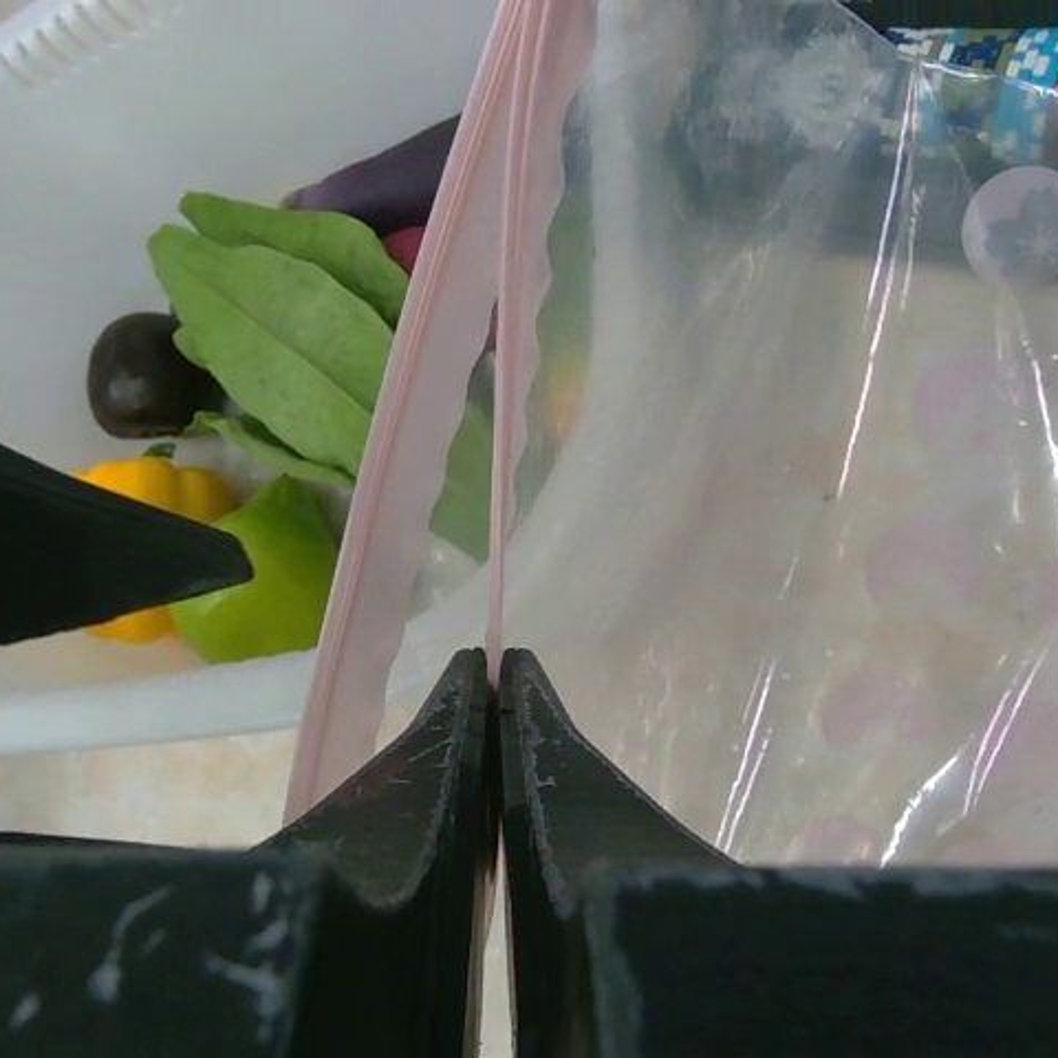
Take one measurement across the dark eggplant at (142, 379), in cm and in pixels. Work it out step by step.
True size: about 6.2 cm
Endpoints: (107, 326), (178, 432)
Size in the image = sqrt((178 - 107)^2 + (432 - 326)^2) = 128 px
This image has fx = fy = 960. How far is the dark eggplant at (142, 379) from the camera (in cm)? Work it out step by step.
Depth = focal length * true size / size in the image = 960 * 6.2 / 128 = 46.5 cm
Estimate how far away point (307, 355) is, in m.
0.36
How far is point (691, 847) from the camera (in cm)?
7.6
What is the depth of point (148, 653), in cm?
43.8
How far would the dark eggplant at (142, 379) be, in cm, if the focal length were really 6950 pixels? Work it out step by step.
Depth = focal length * true size / size in the image = 6950 * 6.2 / 128 = 336.6 cm
